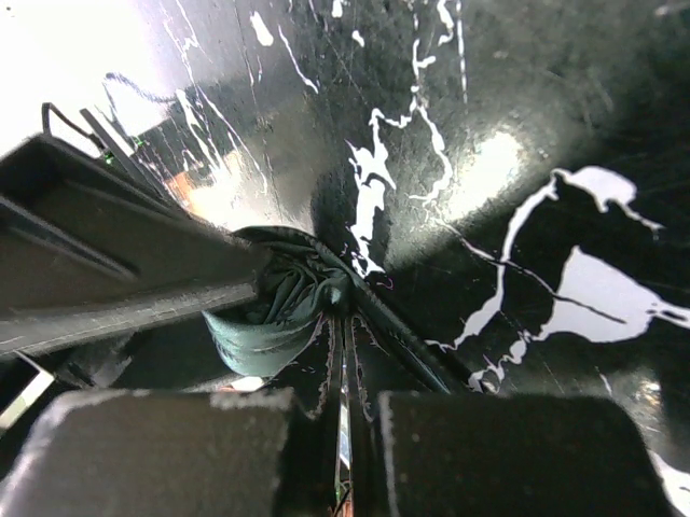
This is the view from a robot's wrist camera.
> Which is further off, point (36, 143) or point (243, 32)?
Point (36, 143)
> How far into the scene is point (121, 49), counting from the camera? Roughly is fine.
19 cm
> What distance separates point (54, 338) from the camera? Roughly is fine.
11 cm
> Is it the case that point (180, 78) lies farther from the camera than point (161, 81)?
No
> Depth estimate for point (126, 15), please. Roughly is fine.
15 cm
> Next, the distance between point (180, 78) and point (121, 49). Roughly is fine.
7 cm
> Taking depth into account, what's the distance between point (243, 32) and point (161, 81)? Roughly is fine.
10 cm
